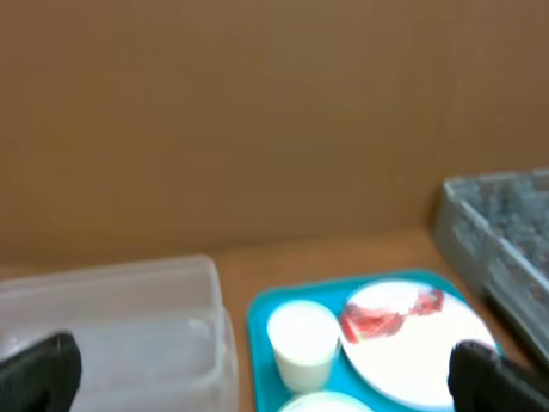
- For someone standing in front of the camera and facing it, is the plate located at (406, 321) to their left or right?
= left
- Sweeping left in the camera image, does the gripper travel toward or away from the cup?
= away from
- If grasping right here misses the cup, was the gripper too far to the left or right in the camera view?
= left
